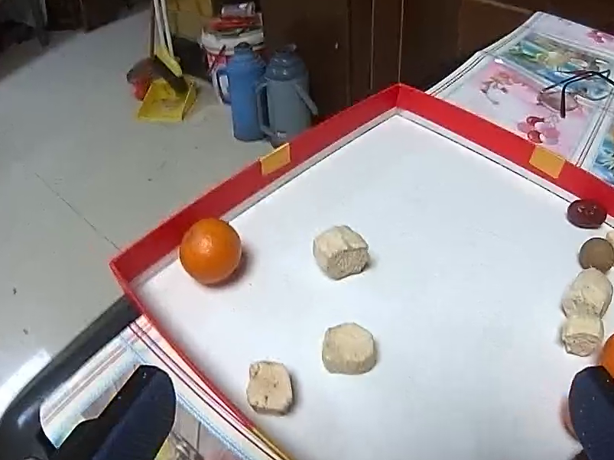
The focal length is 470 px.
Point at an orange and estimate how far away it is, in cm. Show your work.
Position in the image: (209, 251)
Edges: (188, 229), (233, 273)
Span in pixels = √((233 - 188)² + (273 - 229)²) = 63 px
Real span ≈ 3.3 cm
Distance = focal length · real span / span in pixels = 470 · 3.3 / 63 = 24.6 cm
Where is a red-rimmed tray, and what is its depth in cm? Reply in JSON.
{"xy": [443, 448], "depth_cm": 19.4}
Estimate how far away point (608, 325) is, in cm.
24.6
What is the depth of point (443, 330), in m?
0.239
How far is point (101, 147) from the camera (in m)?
1.730
